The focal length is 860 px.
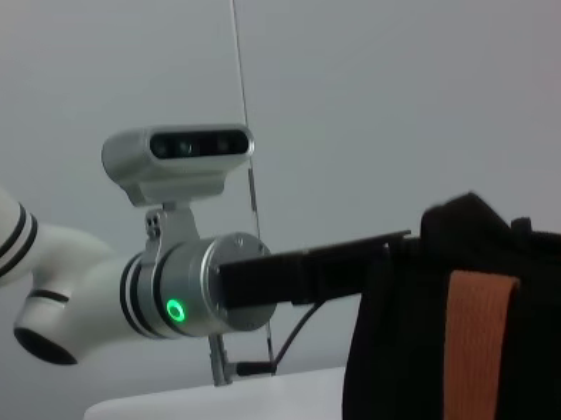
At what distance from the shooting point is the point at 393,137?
0.87 m

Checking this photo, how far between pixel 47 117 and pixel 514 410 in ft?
1.99

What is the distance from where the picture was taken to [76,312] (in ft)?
1.95

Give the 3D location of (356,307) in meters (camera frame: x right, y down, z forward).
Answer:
(0.077, 0.100, 0.891)

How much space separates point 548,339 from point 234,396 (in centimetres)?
52.4

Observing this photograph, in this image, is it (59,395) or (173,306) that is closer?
(173,306)

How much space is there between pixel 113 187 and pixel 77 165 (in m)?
0.04

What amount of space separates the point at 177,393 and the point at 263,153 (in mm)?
248

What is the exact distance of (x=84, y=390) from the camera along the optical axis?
863 mm

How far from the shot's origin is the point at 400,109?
0.87 m

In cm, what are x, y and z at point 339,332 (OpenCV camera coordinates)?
(5.9, 12.5, 89.2)

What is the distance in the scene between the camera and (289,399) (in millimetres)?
791

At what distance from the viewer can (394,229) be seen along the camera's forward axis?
0.88m

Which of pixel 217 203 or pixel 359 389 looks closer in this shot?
pixel 359 389

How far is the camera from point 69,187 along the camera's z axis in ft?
2.74

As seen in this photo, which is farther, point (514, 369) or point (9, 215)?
point (9, 215)

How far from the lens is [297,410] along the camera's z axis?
0.76m

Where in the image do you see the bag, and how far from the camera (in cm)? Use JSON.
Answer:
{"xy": [548, 403], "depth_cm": 32.4}
